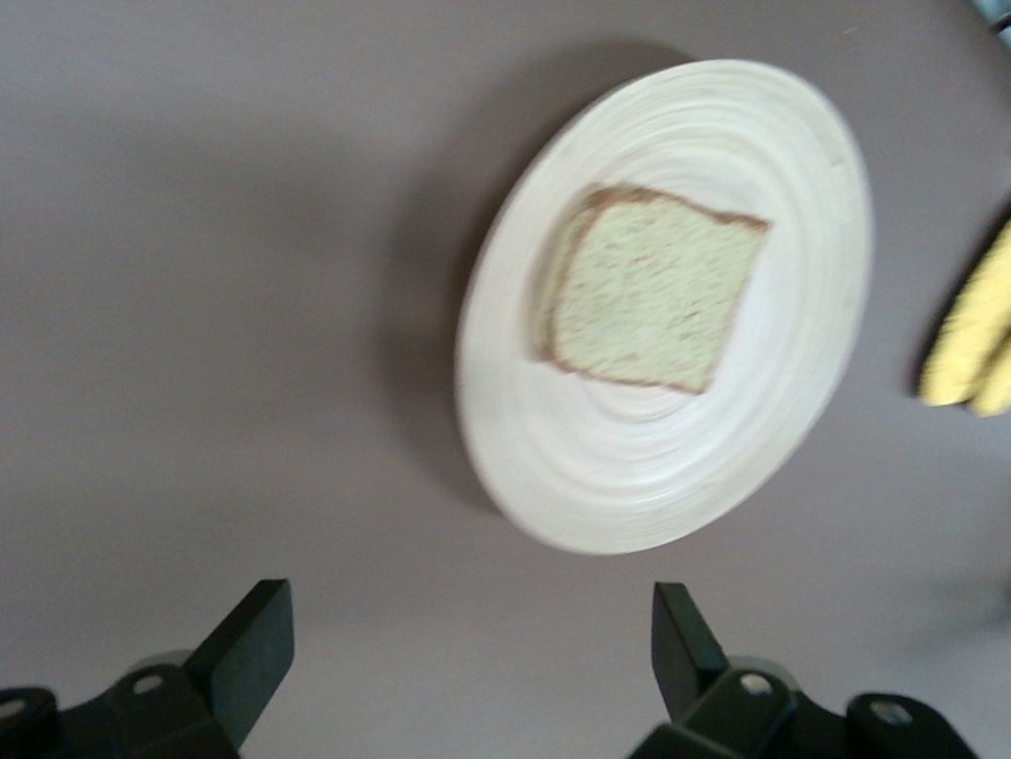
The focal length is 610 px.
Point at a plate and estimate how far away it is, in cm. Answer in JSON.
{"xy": [790, 364], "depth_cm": 45.1}
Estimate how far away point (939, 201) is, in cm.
50.0
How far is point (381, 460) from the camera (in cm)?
35.3
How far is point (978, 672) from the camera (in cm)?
101.0
